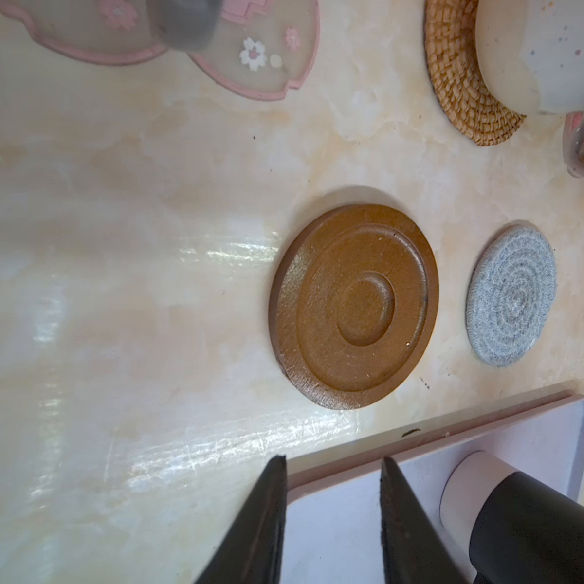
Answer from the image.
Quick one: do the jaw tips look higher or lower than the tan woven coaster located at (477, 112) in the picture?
lower
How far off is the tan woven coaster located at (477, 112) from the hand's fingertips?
about 0.211 metres
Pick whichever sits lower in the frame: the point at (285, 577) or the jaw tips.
the point at (285, 577)
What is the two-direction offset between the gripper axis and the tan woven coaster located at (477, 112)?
right: 0.094 metres, up: 0.087 metres
